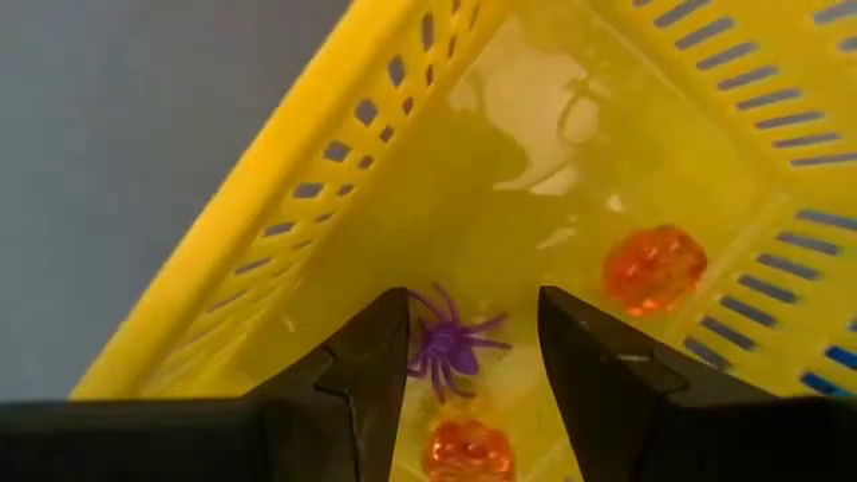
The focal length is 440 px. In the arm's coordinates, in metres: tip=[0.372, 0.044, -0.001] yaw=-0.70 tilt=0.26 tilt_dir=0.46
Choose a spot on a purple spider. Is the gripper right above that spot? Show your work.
Purple spider: at (449, 340)
Going straight down, the gripper lands at: (467, 315)
Offset right in the image ≈ -0.004 m
Offset up in the image ≈ -0.006 m
Image right, in the arm's axes = (cos(yaw), sin(yaw)) = (cos(-0.70), sin(-0.70)) = (0.765, -0.644)
Image up, in the arm's axes = (-sin(yaw), cos(yaw)) = (0.644, 0.765)
Move = offset right × image right + offset up × image up = -0.004 × (0.765, -0.644) + (-0.006) × (0.644, 0.765) = (-0.007, -0.002) m
New position = tip + move = (0.372, 0.044) + (-0.007, -0.002) = (0.365, 0.042) m
Length of the move = √((-0.007)² + (-0.002)²) = 0.007 m
Lined up (within 0.02 m)? 0.007 < 0.02, so yes
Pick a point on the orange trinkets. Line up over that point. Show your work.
Orange trinkets: at (652, 269)
Going straight down, the gripper lands at: (467, 315)
Offset right in the image ≈ 0.045 m
Offset up in the image ≈ 0.012 m
Image right, in the arm's axes = (cos(yaw), sin(yaw)) = (cos(-0.70), sin(-0.70)) = (0.765, -0.644)
Image up, in the arm's axes = (-sin(yaw), cos(yaw)) = (0.644, 0.765)
Move = offset right × image right + offset up × image up = 0.045 × (0.765, -0.644) + 0.012 × (0.644, 0.765) = (0.042, -0.020) m
New position = tip + move = (0.372, 0.044) + (0.042, -0.020) = (0.414, 0.024) m
Length of the move = √(0.042² + (-0.020)²) = 0.047 m
Already lined up (within 0.02 m)? 0.047 ≥ 0.02, so no
